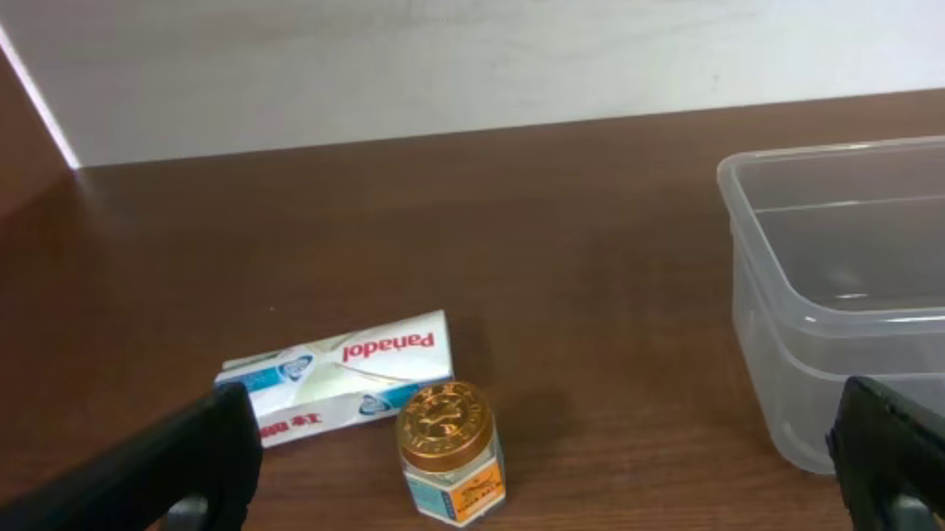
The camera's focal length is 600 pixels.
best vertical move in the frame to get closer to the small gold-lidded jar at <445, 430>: down
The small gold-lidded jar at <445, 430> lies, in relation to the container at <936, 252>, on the left side of it in the image.
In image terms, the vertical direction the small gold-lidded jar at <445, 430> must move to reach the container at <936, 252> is up.
